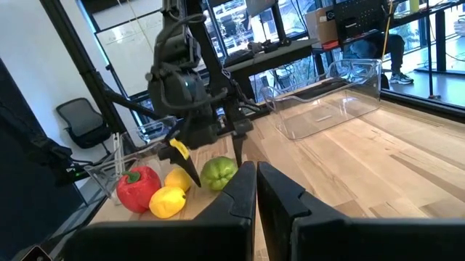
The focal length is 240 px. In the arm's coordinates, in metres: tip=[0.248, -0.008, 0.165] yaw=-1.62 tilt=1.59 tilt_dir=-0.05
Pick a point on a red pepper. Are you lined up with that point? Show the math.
Red pepper: pixel (139, 183)
Where the gripper would land if lowered straight down: below the picture
Offset right in the picture ≈ -0.237 m
Offset up in the picture ≈ 0.281 m
Picture right, in the arm's axes = (cos(yaw), sin(yaw)) = (cos(-1.62), sin(-1.62)) = (-0.049, -0.999)
Picture up, in the arm's axes = (-sin(yaw), cos(yaw)) = (0.999, -0.049)
Move = offset right · picture right + offset up · picture up = -0.237 · (-0.049, -0.999) + 0.281 · (0.999, -0.049) = (0.292, 0.223) m
Goal = tip + move = (0.248, -0.008) + (0.292, 0.223) = (0.540, 0.215) m
Length of the move = √(0.292² + 0.223²) = 0.367 m
Lined up (within 0.02 m)? 0.367 ≥ 0.02, so no
